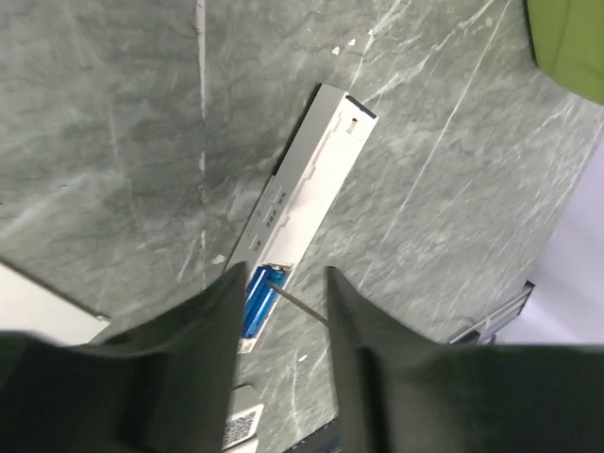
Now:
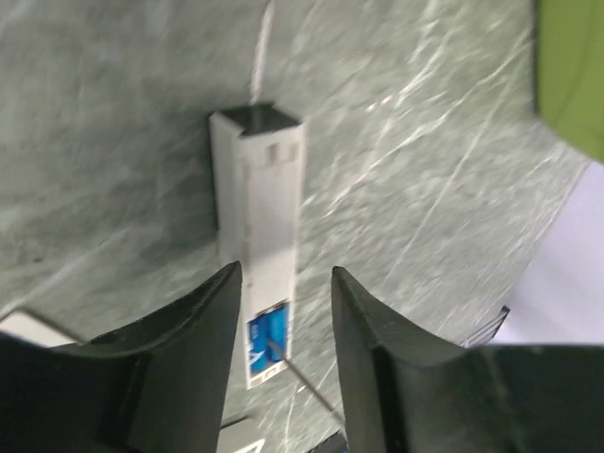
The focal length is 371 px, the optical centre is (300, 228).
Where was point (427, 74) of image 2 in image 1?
[396, 14]
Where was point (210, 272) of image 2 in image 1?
[182, 224]
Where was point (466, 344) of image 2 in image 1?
[487, 322]
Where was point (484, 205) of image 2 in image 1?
[486, 164]
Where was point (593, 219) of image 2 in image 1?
out of view
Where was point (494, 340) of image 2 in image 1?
[519, 318]
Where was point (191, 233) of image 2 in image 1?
[154, 181]
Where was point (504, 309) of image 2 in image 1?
[528, 283]
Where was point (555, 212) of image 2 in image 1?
[575, 177]
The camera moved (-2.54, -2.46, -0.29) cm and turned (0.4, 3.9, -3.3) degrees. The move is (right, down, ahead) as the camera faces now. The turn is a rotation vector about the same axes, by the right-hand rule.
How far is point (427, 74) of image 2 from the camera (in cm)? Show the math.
Same point in image 1: (396, 14)
Lens distortion: small
Corrected for the turn = (396, 14) rotated by (-0.4, -3.9, 3.3) degrees = (381, 26)
Shift in y = 26 - 74 = -48 px
Pixels from centre = 26 - 228 = -202 px
Depth = (focal length × move down - pixels from centre × move ahead) / shift = (371 × (-2.46) - (-202) × (-0.29)) / (-48) = (-912.66 - 58.58) / (-48) = -971.24 / (-48) = 20.2 cm
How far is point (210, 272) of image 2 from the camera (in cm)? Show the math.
Same point in image 1: (182, 224)
Lens distortion: small
Corrected for the turn = (182, 224) rotated by (-0.4, -3.9, 3.3) degrees = (154, 219)
Shift in x = 154 - 210 = -56 px
Pixels from centre = 154 - 300 = -146 px
Depth = (focal length × move right - pixels from centre × move ahead) / shift = (371 × (-2.54) - (-146) × (-0.29)) / (-56) = (-942.34 - 42.34) / (-56) = -984.68 / (-56) = 17.6 cm
